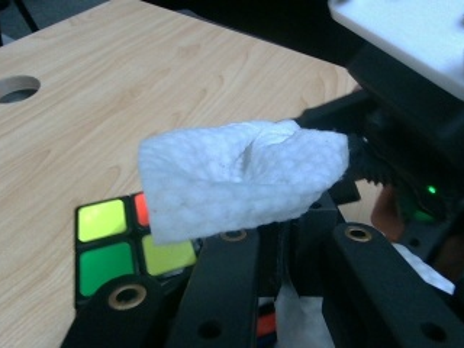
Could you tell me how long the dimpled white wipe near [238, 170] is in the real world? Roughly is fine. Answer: My estimate is 6 centimetres.
